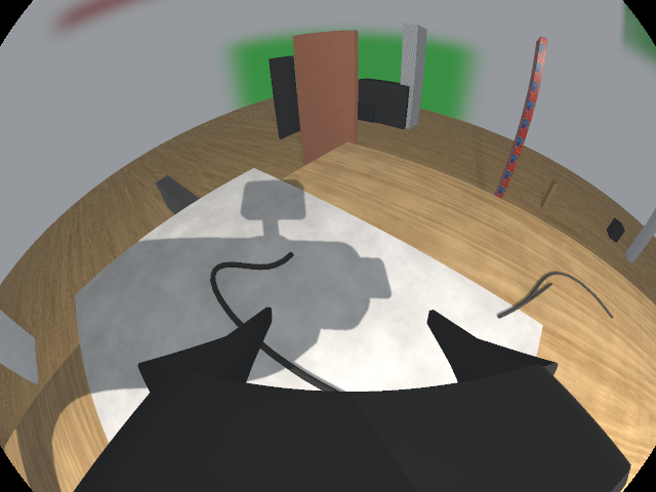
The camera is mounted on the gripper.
Question: How far from the camera would you say the spot at pixel (491,302) is? Use inches.
Answer: 8.7 inches or so.

Question: Which one's nearer, the spot at pixel (501,195) or the spot at pixel (426,331)?
Answer: The spot at pixel (426,331) is nearer.

Question: Which lies at the greater depth: the spot at pixel (264,228) or the spot at pixel (138,209)?
Answer: The spot at pixel (138,209).

Question: Let me know the depth of the spot at pixel (218,182). Use inches.
Answer: 78.9 inches, roughly.

Question: Camera-to-spot at pixel (391,137) range? Use inches.
Answer: About 101.3 inches.

Question: Tell me the distance between the spot at pixel (491,302) and the spot at pixel (264,228). Use inches.
Answer: 11.9 inches

